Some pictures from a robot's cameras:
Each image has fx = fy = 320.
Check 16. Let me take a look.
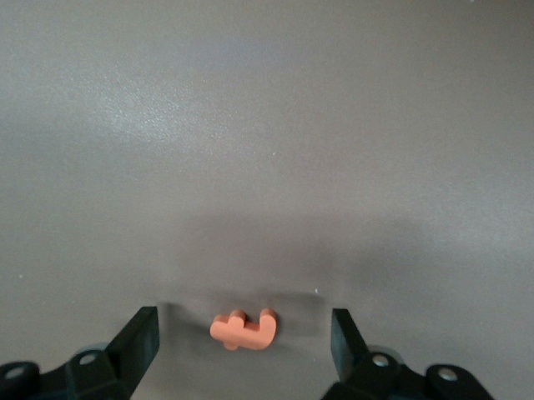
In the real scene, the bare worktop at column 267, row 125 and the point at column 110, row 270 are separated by 10.5 centimetres, point to point.
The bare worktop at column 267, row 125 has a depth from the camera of 15.5 centimetres.
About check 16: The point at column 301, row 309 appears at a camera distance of 15.9 centimetres.
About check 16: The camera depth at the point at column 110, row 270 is 15.8 centimetres.
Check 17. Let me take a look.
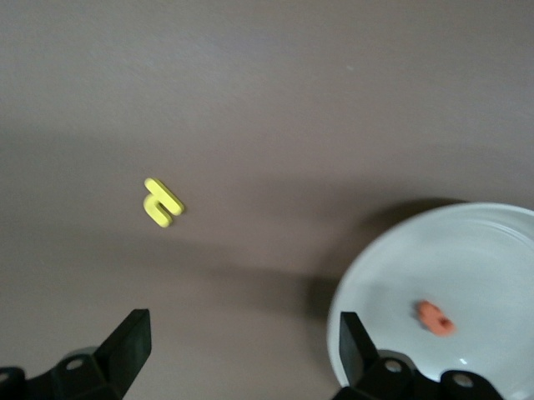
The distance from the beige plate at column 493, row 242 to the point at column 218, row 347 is 23.3 centimetres.
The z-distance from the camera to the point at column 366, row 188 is 23.9 centimetres.
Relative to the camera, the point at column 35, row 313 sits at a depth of 28.3 centimetres.
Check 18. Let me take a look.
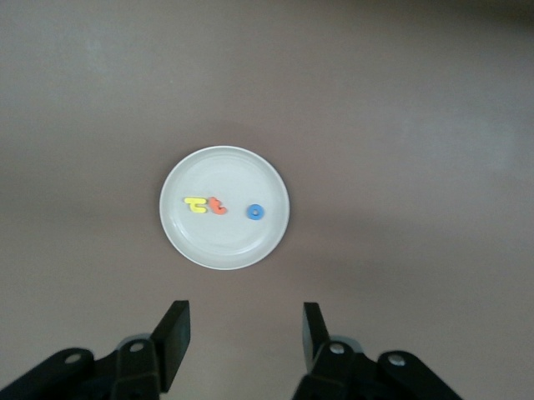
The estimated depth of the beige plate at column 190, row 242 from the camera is 52.4 centimetres.
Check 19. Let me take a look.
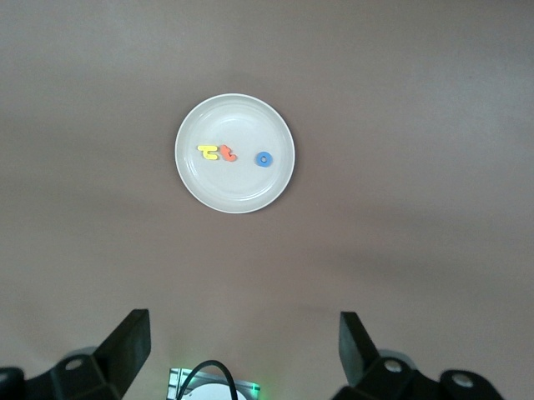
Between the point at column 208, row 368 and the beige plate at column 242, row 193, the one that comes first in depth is the beige plate at column 242, row 193.
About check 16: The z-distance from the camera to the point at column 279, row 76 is 15.4 centimetres.
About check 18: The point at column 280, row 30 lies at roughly 47.1 centimetres from the camera.
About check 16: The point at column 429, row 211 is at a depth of 15.6 centimetres.
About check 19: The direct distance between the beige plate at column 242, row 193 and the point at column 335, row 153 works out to 17.4 centimetres.
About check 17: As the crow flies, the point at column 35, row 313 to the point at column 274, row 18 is 31.5 centimetres.
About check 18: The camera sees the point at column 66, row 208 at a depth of 50.9 centimetres.
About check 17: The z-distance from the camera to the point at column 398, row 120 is 22.8 centimetres.
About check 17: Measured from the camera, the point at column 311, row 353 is 27.2 centimetres away.
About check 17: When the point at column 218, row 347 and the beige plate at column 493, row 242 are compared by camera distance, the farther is the point at column 218, row 347.
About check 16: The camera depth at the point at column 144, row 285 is 15.9 centimetres.
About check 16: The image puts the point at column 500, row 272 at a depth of 15.8 centimetres.
